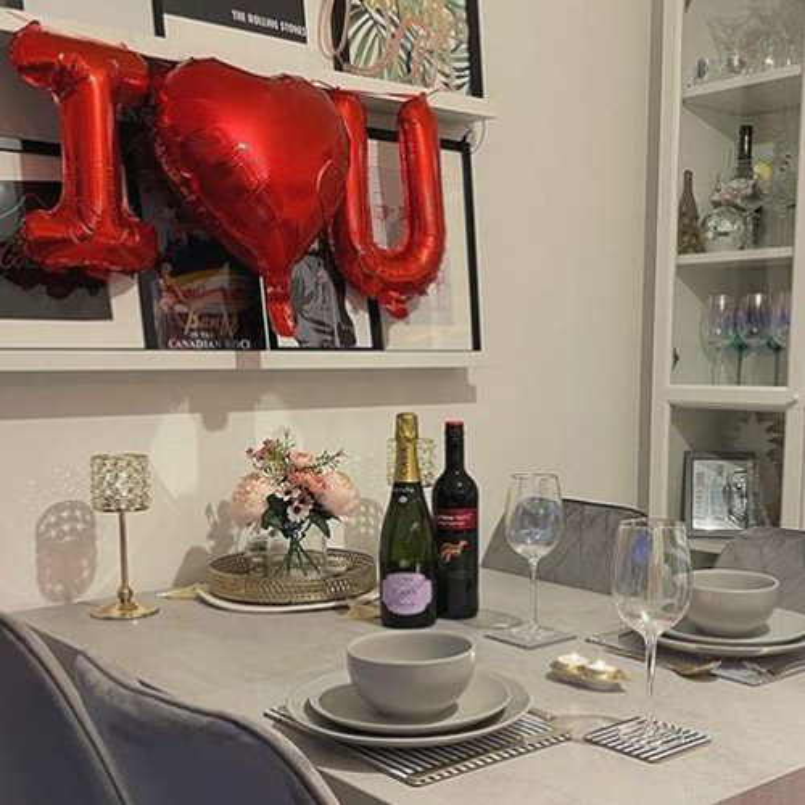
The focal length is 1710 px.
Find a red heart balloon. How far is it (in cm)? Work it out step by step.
Pixel: (255, 163)
Edge pixels: (200, 60), (293, 327)
Size in pixels = sqrt((293 - 200)^2 + (327 - 60)^2) = 283 px
Real size: about 40.3 cm
Distance = focal length * real size / size in pixels = 1710 * 40.3 / 283 = 243.5 cm
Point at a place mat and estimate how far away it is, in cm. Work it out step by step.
Pixel: (446, 755)
Edge pixels: (269, 717), (569, 739)
Size in pixels = sqrt((569 - 269)^2 + (739 - 717)^2) = 301 px
Real size: about 31.9 cm
Distance = focal length * real size / size in pixels = 1710 * 31.9 / 301 = 181.2 cm
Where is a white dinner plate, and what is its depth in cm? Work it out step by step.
Pixel: (401, 743)
Edge pixels: (295, 720), (527, 710)
Size in pixels = sqrt((527 - 295)^2 + (720 - 710)^2) = 232 px
Real size: about 25.8 cm
Distance = focal length * real size / size in pixels = 1710 * 25.8 / 232 = 190.2 cm
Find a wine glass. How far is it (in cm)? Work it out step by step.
Pixel: (651, 593)
Edge pixels: (643, 738), (654, 520)
Size in pixels = sqrt((654 - 643)^2 + (738 - 520)^2) = 218 px
Real size: about 24.2 cm
Distance = focal length * real size / size in pixels = 1710 * 24.2 / 218 = 189.8 cm
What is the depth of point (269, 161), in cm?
242.5
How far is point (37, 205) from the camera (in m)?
2.427
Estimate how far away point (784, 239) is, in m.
3.115
